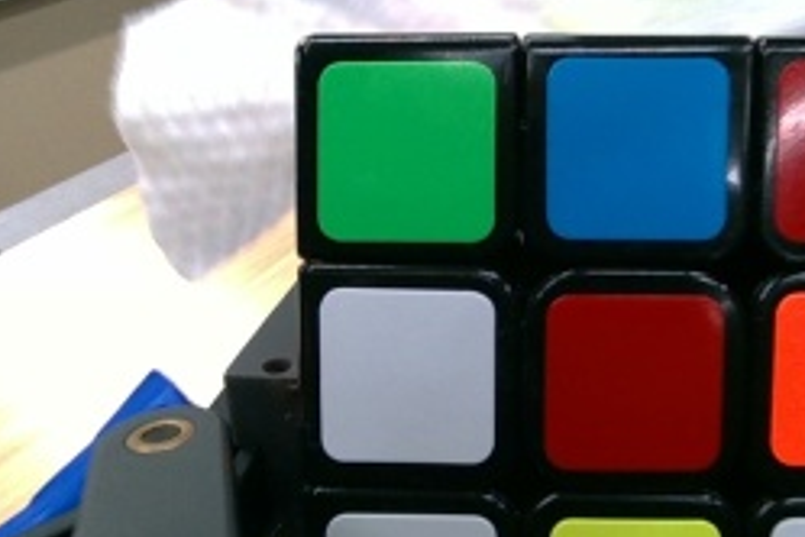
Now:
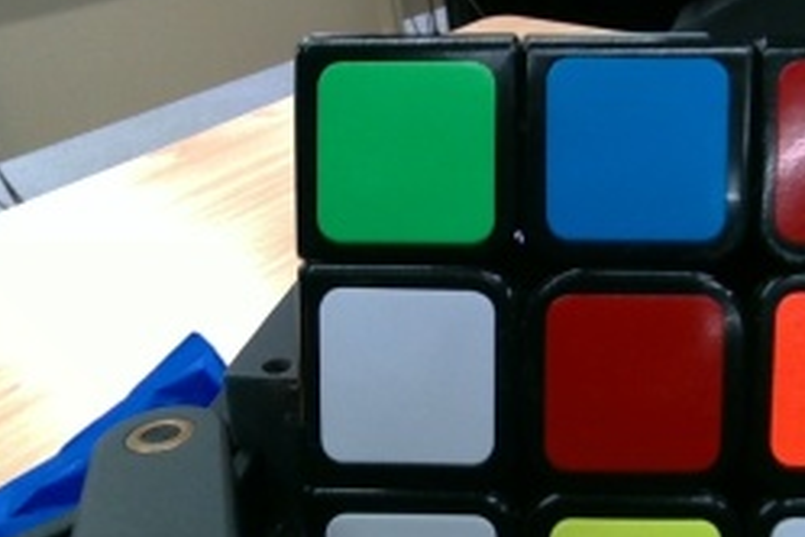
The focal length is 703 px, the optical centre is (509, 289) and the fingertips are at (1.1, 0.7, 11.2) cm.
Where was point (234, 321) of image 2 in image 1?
[204, 355]
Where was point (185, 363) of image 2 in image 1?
[148, 400]
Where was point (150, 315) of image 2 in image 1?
[121, 357]
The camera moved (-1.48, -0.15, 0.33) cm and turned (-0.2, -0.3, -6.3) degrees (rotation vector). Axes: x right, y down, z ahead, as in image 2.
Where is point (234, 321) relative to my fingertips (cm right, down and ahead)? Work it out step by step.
In image 1: (204, 355)
Lens distortion: small
With the camera's turn undone = (204, 355) rotated by (0.2, 0.3, 6.3) degrees = (203, 319)
Disparity in x = 203 - 234 = -31 px
Pixels from centre = 203 - 509 = -306 px
Depth = (focal length × move right - pixels from centre × move ahead) / disparity = (703 × (-1.48) - (-306) × 0.33) / (-31) = (-1040.44 - (-100.98)) / (-31) = -939.46 / (-31) = 30.3 cm
Right of the camera = (x - centre x) × depth / focal length = (234 - 509) × 30.3 / 703 = -11.9 cm
Down from the camera = (y - centre y) × depth / focal length = (321 - 289) × 30.3 / 703 = 1.4 cm
Offset = (right, down, depth) - fingertips = (-11.9, 1.4, 30.3) - (1.1, 0.7, 11.2) = (-13.0, 0.7, 19.1) cm
Is that point where the fingertips would close? no
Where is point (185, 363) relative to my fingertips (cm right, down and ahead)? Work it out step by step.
In image 1: (148, 400)
Lens distortion: small
With the camera's turn undone = (148, 400) rotated by (0.2, 0.3, 6.3) degrees = (143, 357)
Disparity in x = 143 - 185 = -42 px
Pixels from centre = 143 - 509 = -366 px
Depth = (focal length × move right - pixels from centre × move ahead) / disparity = (703 × (-1.48) - (-366) × 0.33) / (-42) = (-1040.44 - (-120.78)) / (-42) = -919.66 / (-42) = 21.9 cm
Right of the camera = (x - centre x) × depth / focal length = (185 - 509) × 21.9 / 703 = -10.1 cm
Down from the camera = (y - centre y) × depth / focal length = (363 - 289) × 21.9 / 703 = 2.3 cm
Offset = (right, down, depth) - fingertips = (-10.1, 2.3, 21.9) - (1.1, 0.7, 11.2) = (-11.2, 1.6, 10.7) cm
Is that point where the fingertips would close? no
